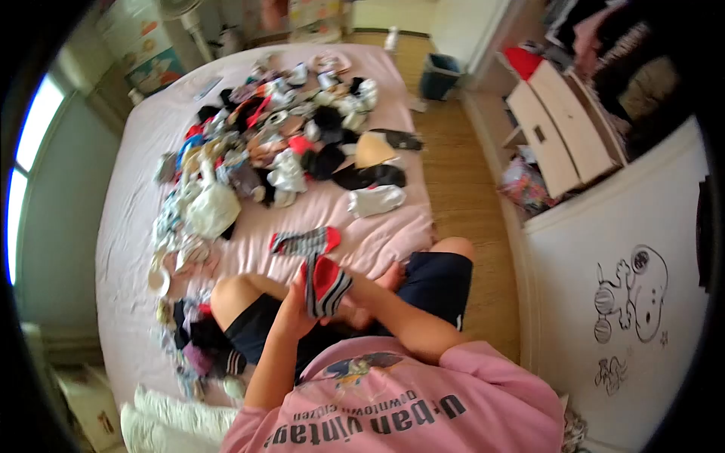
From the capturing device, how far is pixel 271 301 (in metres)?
0.475

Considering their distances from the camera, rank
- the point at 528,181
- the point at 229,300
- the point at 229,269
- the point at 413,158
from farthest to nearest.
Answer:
the point at 528,181 → the point at 413,158 → the point at 229,269 → the point at 229,300

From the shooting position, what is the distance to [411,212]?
65.5 centimetres

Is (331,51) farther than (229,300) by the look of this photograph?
Yes

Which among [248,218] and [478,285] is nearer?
[248,218]

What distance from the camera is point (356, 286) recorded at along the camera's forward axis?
0.414 meters

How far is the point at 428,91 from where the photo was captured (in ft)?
3.898

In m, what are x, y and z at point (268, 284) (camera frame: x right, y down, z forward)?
(-0.208, 0.115, 0.485)

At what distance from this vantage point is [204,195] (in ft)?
1.801

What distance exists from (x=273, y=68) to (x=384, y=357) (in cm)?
108.0

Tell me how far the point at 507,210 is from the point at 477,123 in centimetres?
58.1

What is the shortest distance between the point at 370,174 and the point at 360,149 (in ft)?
0.274

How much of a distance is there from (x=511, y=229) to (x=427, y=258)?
2.137ft

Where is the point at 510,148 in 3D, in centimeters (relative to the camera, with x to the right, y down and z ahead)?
(83.5, -47.9, 103.7)

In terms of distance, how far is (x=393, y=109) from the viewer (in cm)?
74.1

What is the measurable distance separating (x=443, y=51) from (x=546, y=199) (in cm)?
143.4

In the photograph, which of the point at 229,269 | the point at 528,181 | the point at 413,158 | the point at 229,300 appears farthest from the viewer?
the point at 528,181

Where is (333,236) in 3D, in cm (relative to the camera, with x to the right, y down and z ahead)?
(-7.5, 0.8, 61.7)

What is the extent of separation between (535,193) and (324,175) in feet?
3.049

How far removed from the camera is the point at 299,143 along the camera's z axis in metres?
0.631

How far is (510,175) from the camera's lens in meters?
0.887

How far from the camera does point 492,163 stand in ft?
3.510
